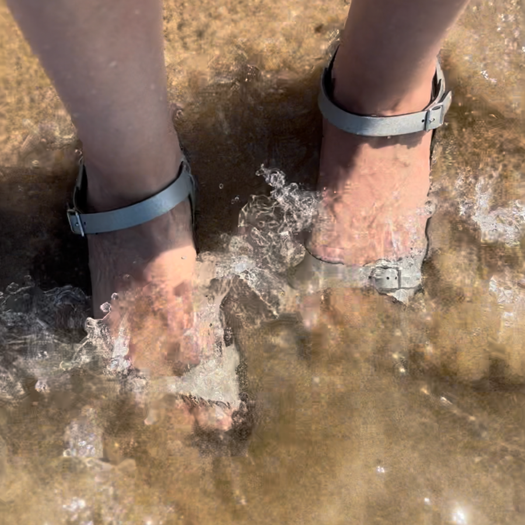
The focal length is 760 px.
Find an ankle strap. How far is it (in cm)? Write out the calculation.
Position in the image: (385, 122)
Opposite edges: (319, 107), (445, 112)
Size in the image = √((445 − 319)² + (112 − 107)²) = 126 px
Actual size ≈ 8.5 cm
Distance = focal length × actual size ÷ size in the image = 760 × 8.5 ÷ 126 = 51.3 cm
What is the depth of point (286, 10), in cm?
58.1
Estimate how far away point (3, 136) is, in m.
0.57
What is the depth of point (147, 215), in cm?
49.8
